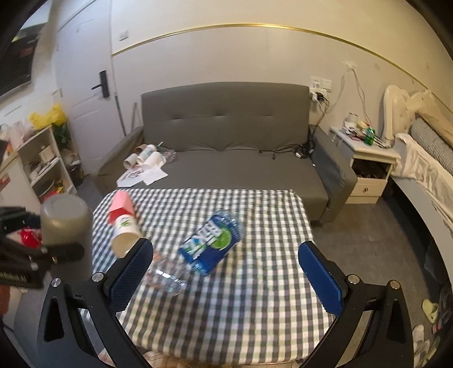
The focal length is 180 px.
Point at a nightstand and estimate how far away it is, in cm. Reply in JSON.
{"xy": [371, 173], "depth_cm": 101.7}
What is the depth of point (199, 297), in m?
0.240
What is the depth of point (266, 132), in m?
1.032
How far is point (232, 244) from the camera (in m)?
0.283
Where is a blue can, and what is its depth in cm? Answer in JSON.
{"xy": [222, 231], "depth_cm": 27.3}
